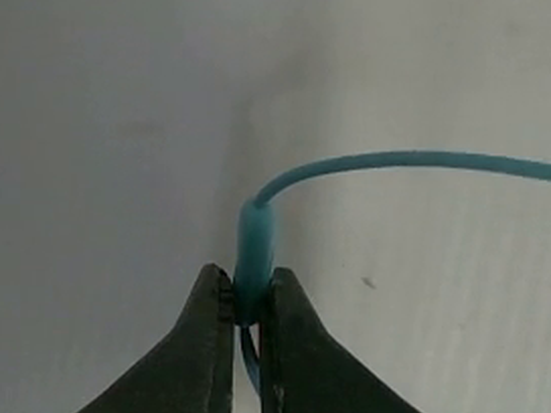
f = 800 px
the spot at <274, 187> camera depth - 159 millimeters
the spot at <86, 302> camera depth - 160 millimeters
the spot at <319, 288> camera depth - 169 millimeters
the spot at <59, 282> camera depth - 158 millimeters
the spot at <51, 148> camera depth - 153 millimeters
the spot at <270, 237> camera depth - 148 millimeters
